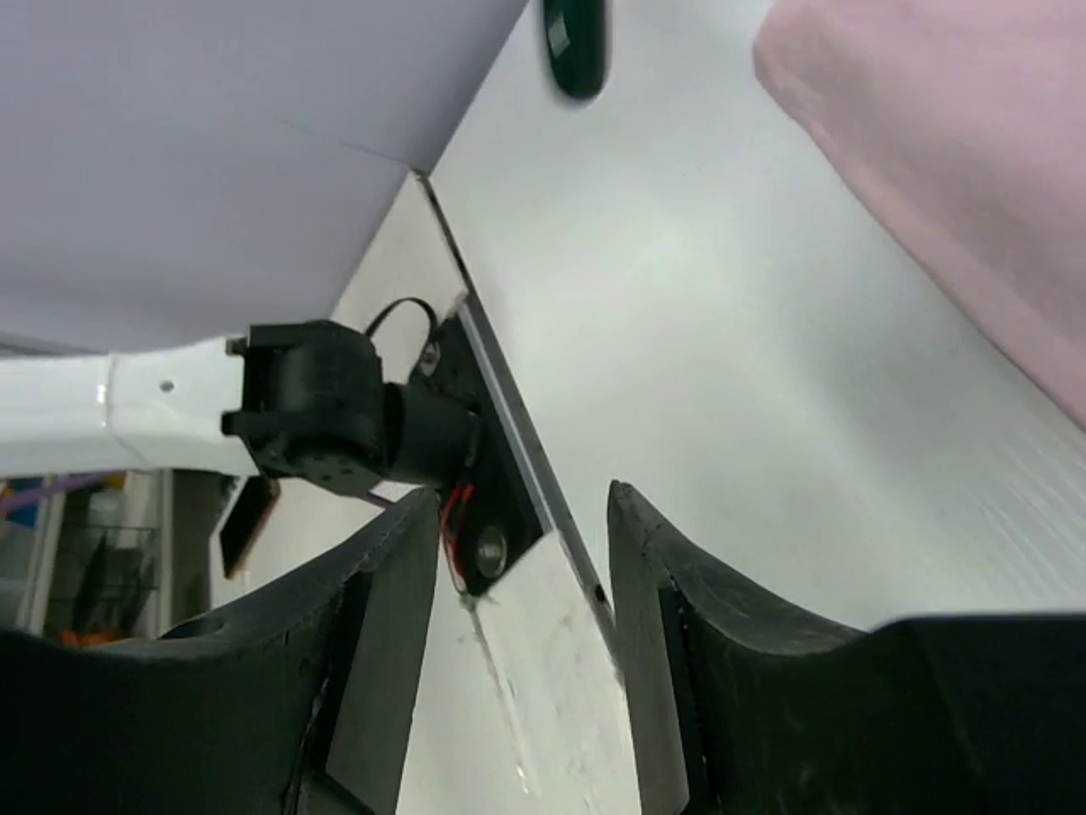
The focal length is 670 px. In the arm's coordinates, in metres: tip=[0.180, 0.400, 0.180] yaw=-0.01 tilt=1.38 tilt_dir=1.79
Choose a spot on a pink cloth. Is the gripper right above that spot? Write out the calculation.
Pink cloth: at (944, 106)
Spot straight below the gripper: (854, 567)
Offset right in the picture ≈ 0.073 m
Offset up in the picture ≈ 0.150 m
Picture right, in the arm's axes = (cos(yaw), sin(yaw)) = (cos(-0.01), sin(-0.01)) = (1.000, -0.010)
Picture up, in the arm's axes = (-sin(yaw), cos(yaw)) = (0.010, 1.000)
Move = offset right × picture right + offset up × picture up = 0.073 × (1.000, -0.010) + 0.150 × (0.010, 1.000) = (0.074, 0.149) m
Target = tip + move = (0.180, 0.400) + (0.074, 0.149) = (0.254, 0.549) m
Length of the move = √(0.074² + 0.149²) = 0.166 m
Lined up (within 0.02 m)? 0.166 ≥ 0.02, so no
